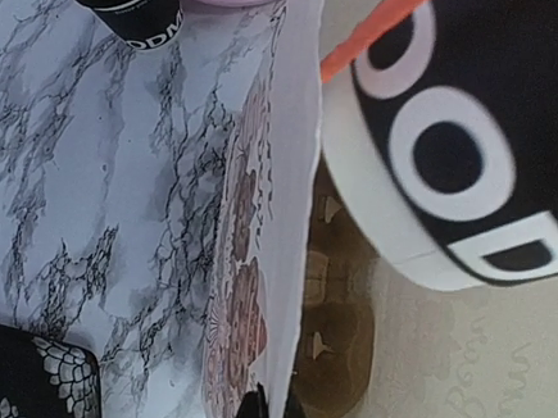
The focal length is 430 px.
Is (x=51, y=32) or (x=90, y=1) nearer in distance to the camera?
(x=90, y=1)

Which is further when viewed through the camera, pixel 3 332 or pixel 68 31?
pixel 68 31

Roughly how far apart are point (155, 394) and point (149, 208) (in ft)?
0.532

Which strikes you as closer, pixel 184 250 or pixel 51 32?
pixel 184 250

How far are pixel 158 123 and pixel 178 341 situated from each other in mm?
192

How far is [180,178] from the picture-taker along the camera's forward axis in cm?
36.7

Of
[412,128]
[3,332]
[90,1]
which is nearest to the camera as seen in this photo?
[412,128]

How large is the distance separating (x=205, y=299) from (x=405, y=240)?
0.973 feet

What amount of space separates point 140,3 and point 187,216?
0.179 metres

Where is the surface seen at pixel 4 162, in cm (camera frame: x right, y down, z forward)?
(-27.8, -4.4, 37.7)

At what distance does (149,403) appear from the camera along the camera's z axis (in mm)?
339

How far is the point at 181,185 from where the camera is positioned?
36.6cm

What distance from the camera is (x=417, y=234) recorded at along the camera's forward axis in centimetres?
7.1

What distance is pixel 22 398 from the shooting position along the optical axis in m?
0.332

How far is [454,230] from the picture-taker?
0.064m

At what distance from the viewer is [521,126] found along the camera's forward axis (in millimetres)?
46

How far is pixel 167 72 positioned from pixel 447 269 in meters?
0.365

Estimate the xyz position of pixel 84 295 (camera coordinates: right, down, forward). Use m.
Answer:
(-0.173, 0.079, 0.355)

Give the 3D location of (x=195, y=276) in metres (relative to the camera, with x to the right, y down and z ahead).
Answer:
(-0.069, 0.056, 0.354)

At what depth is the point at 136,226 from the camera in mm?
362

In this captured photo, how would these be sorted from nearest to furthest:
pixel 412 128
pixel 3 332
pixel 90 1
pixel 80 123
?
pixel 412 128 < pixel 90 1 < pixel 3 332 < pixel 80 123

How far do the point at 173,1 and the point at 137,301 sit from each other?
0.858ft

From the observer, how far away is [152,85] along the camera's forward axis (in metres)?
0.381
